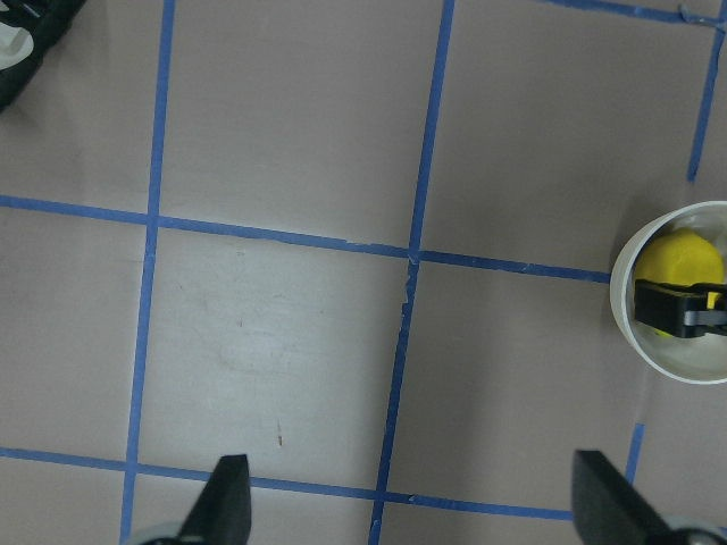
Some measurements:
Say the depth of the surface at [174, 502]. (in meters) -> Maybe 0.507m.
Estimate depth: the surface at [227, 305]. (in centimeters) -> Close to 48.5cm.
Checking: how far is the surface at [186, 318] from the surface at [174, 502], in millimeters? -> About 182mm apart.
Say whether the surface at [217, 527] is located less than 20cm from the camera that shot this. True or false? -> True
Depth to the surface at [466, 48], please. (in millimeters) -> The depth is 462mm.
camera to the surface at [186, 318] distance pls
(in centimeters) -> I'd estimate 48.6cm.
